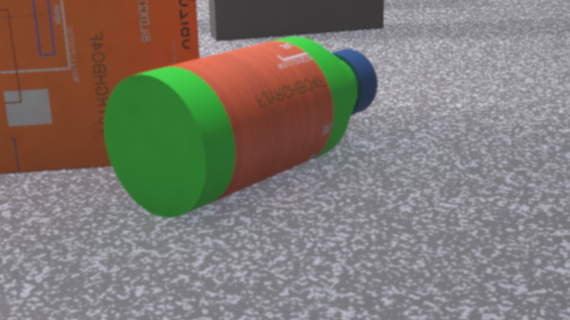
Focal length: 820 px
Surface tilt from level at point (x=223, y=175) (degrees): 71°
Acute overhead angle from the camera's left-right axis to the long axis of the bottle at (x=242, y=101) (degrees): 52°
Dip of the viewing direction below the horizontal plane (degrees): 18°
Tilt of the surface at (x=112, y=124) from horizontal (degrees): 90°
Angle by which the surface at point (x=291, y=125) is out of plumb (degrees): 2°
